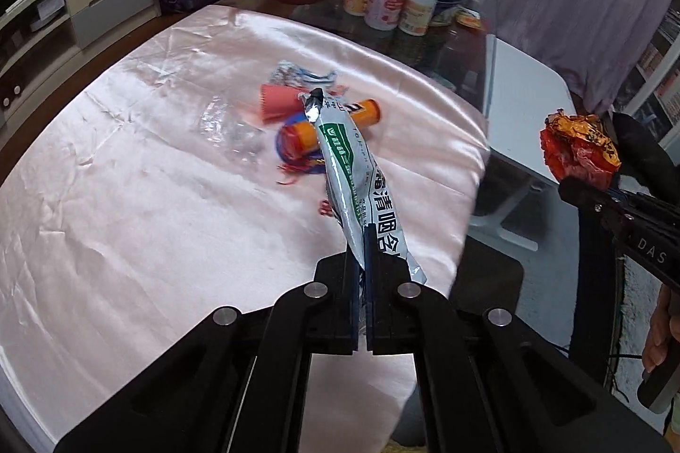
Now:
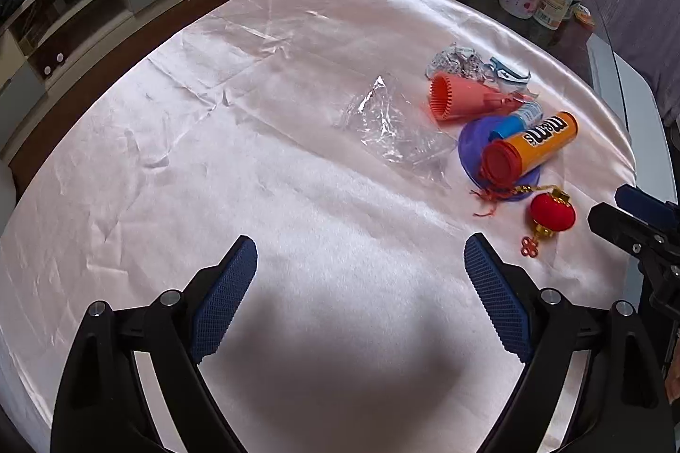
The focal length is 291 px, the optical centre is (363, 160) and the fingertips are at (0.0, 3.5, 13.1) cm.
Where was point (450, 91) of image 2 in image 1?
[264, 96]
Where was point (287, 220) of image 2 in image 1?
[155, 191]
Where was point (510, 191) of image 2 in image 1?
[305, 164]
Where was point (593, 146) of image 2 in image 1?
[426, 128]
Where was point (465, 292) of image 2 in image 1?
[264, 236]
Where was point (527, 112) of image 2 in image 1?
[328, 104]
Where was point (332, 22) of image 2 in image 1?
[208, 57]
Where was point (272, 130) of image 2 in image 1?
[154, 136]
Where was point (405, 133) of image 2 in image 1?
[227, 130]
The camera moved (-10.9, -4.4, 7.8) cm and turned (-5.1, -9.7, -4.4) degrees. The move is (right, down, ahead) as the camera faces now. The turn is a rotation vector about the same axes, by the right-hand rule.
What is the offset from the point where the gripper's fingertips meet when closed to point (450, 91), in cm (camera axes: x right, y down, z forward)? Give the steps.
Same point in image 1: (264, 96)
Lens distortion: too large to triangulate
Depth ≈ 20.2 cm
Right of the camera ≈ 6.4 cm
Down from the camera ≈ -5.0 cm
From the fingertips = (right, down, depth) − fingertips = (6.4, -5.0, 20.2) − (0.0, 3.5, 13.1) = (6.4, -8.5, 7.1) cm
Between the fingers? no
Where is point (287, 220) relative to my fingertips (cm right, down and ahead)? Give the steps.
Same point in image 1: (155, 191)
Lens distortion: large, but it mostly cancels out here
Without the rotation = (155, 191) rotated by (5.1, 9.7, 4.4) degrees = (222, 151)
Shift in y = 151 − 220 = -69 px
Pixels from centre = 151 − 160 = -9 px
Depth = (focal length × move down − pixels from centre × move ahead) ÷ shift = (291 × (-4.4) − (-9) × 7.8) ÷ (-69) = (-1280.4 − (-70.2)) ÷ (-69) = -1210.2 ÷ (-69) = 17.5 cm
Right of the camera ≈ -4.7 cm
Down from the camera ≈ 3.8 cm
From the fingertips = (right, down, depth) − fingertips = (-4.7, 3.8, 17.5) − (0.0, 3.5, 13.1) = (-4.7, 0.3, 4.4) cm
Between the fingers? no
